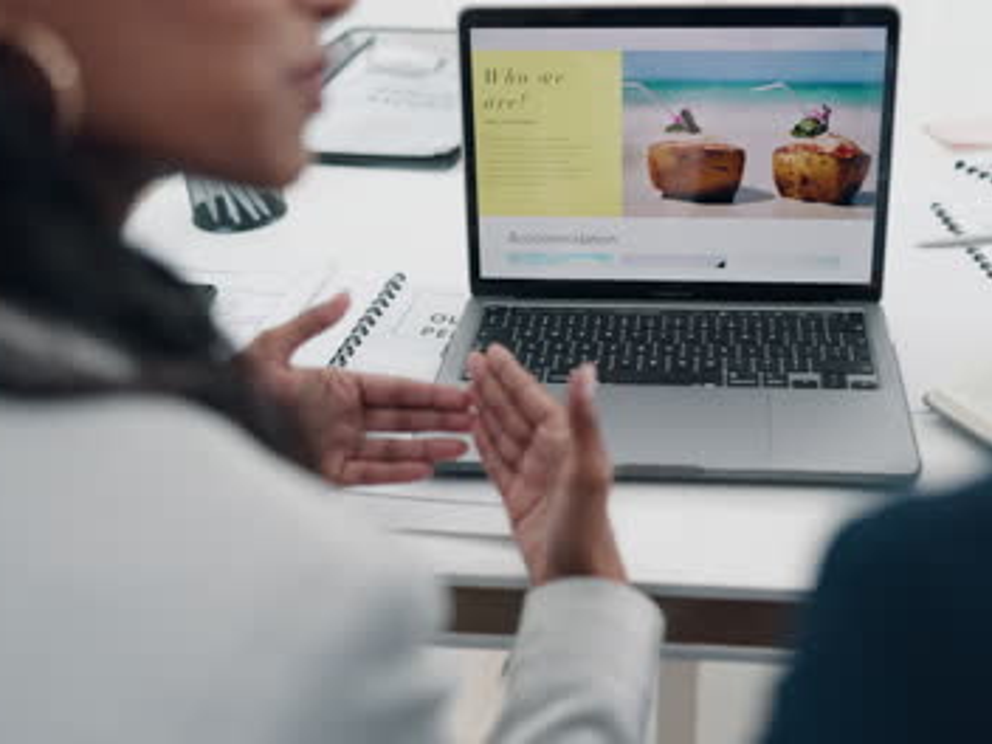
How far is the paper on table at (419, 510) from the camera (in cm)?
97.9
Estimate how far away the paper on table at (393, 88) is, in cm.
172.5
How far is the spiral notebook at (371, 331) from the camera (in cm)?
122.2
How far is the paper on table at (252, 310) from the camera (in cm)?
130.8
